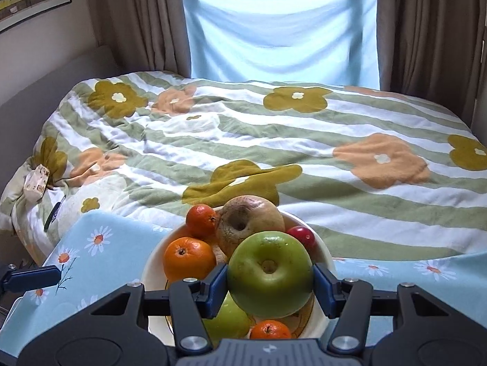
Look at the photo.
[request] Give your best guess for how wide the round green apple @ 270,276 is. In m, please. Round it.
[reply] Around 0.04 m
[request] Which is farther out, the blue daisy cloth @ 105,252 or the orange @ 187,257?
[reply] The blue daisy cloth
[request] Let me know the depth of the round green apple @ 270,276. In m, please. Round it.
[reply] Around 0.12 m
